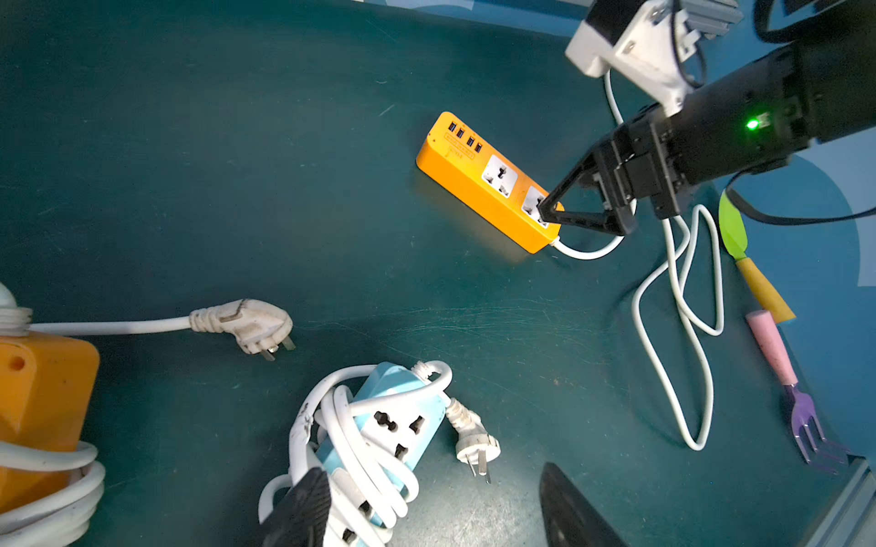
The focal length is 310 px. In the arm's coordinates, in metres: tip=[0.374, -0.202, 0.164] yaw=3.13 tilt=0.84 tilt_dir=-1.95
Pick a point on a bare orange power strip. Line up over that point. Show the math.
Bare orange power strip: pixel (466, 166)
Where the gripper would land: (376, 436)
Offset right in the picture ≈ 0.079 m
Offset up in the picture ≈ 0.207 m
Picture right, in the arm's axes = (cos(yaw), sin(yaw)) = (cos(3.13), sin(3.13)) = (-1.000, 0.012)
Picture up, in the arm's axes = (-sin(yaw), cos(yaw)) = (-0.012, -1.000)
Move = offset right × picture right + offset up × picture up = 0.079 × (-1.000, 0.012) + 0.207 × (-0.012, -1.000) = (-0.081, -0.206) m
New position = tip + move = (0.374, -0.202) + (-0.081, -0.206) = (0.293, -0.408) m
Length of the move = √((-0.081)² + (-0.206)²) = 0.221 m
Lined up already (within 0.02 m)? 0.221 ≥ 0.02, so no
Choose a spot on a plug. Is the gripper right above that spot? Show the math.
Plug: pixel (257, 322)
Where the gripper would land: (376, 436)
Offset right in the picture ≈ -0.072 m
Offset up in the picture ≈ 0.062 m
Picture right, in the arm's axes = (cos(yaw), sin(yaw)) = (cos(3.13), sin(3.13)) = (-1.000, 0.012)
Picture up, in the arm's axes = (-sin(yaw), cos(yaw)) = (-0.012, -1.000)
Move = offset right × picture right + offset up × picture up = -0.072 × (-1.000, 0.012) + 0.062 × (-0.012, -1.000) = (0.071, -0.063) m
New position = tip + move = (0.374, -0.202) + (0.071, -0.063) = (0.445, -0.265) m
Length of the move = √(0.071² + (-0.063)²) = 0.095 m
Lined up (within 0.02 m)? 0.095 ≥ 0.02, so no
